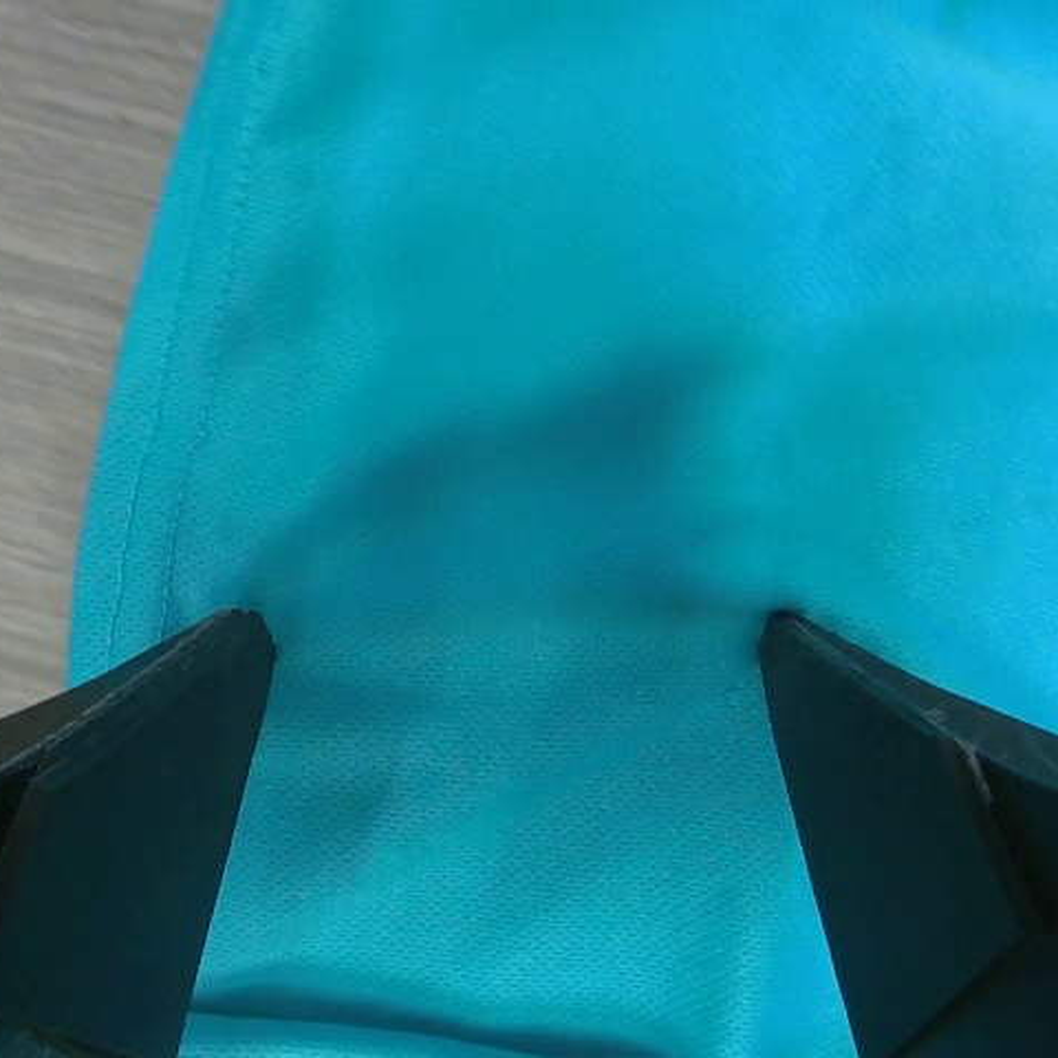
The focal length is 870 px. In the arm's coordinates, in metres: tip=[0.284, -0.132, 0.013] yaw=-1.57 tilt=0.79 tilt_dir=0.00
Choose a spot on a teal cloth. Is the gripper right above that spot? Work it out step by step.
Teal cloth: at (571, 336)
Spot straight below the gripper: (513, 635)
Error right in the picture ≈ 0.010 m
Error up in the picture ≈ 0.052 m
Picture right, in the arm's axes = (cos(yaw), sin(yaw)) = (cos(-1.57), sin(-1.57)) = (0.001, -1.000)
Picture up, in the arm's axes = (-sin(yaw), cos(yaw)) = (1.000, 0.001)
Move = error right × picture right + error up × picture up = 0.010 × (0.001, -1.000) + 0.052 × (1.000, 0.001) = (0.052, -0.010) m
Target = tip + move = (0.284, -0.132) + (0.052, -0.010) = (0.336, -0.142) m
Distance to move = √(0.052² + (-0.010)²) = 0.053 m
Lined up (within 0.02 m)? 0.053 ≥ 0.02, so no
